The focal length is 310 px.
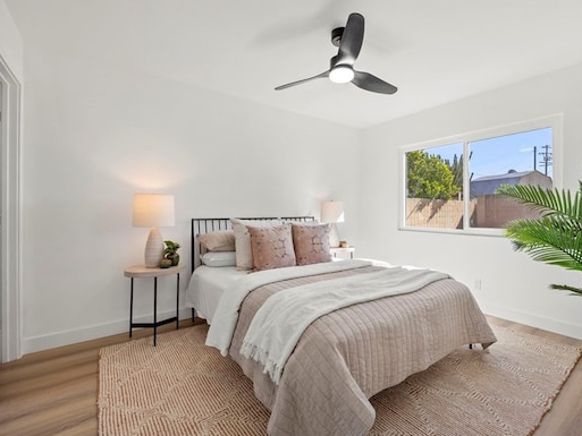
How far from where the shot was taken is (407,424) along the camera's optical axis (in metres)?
1.70

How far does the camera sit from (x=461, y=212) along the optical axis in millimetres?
3677

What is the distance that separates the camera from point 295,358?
1.56 m

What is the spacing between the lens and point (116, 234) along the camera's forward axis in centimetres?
310

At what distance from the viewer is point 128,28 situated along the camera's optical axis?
243 cm

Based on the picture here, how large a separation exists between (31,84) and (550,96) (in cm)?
471

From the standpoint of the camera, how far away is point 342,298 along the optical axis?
1.93 m

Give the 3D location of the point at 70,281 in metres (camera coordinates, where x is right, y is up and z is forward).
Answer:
(-1.94, -0.56, 2.91)

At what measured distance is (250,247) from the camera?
9.97 ft

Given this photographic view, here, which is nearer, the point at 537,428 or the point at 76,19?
the point at 537,428

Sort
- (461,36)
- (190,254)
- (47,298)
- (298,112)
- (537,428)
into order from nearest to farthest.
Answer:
1. (537,428)
2. (461,36)
3. (47,298)
4. (190,254)
5. (298,112)

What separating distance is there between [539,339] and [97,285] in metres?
4.10

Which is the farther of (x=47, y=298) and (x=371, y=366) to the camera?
(x=47, y=298)

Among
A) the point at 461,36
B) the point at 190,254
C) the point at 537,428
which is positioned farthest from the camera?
the point at 190,254

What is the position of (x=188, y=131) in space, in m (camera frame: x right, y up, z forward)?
(-1.10, 0.94, 3.45)

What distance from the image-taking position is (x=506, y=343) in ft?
8.51

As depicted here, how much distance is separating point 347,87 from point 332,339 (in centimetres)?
276

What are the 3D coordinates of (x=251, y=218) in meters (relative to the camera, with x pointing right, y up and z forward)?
(-0.48, 0.00, 3.89)

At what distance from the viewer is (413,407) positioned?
6.02 ft

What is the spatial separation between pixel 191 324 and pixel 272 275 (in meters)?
1.45

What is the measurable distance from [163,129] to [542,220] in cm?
363

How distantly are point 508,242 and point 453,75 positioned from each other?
1.87 meters

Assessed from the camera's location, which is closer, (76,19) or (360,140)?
(76,19)
